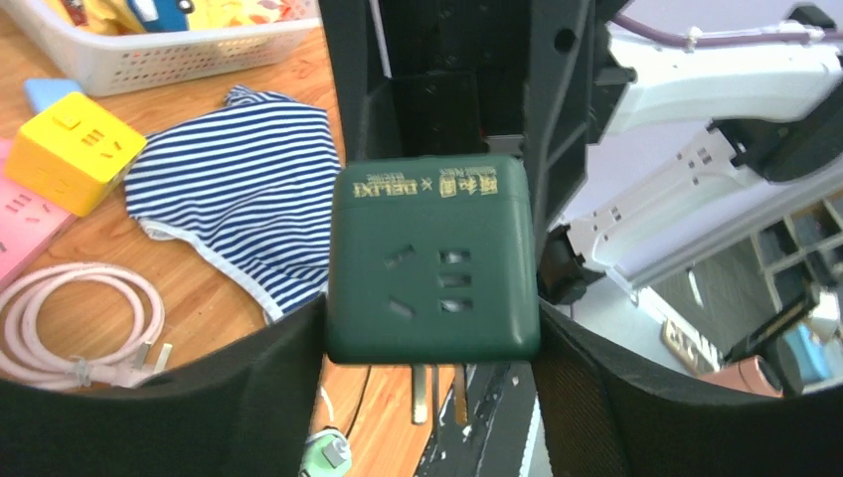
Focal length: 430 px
Drag the power strip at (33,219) horizontally toward the nearest side edge of the frame. Which of its sides is at the front, right or left?
left
For the quickest grab of the yellow cube at (78,148), should the gripper parked at the left or right edge of the picture be used?
left
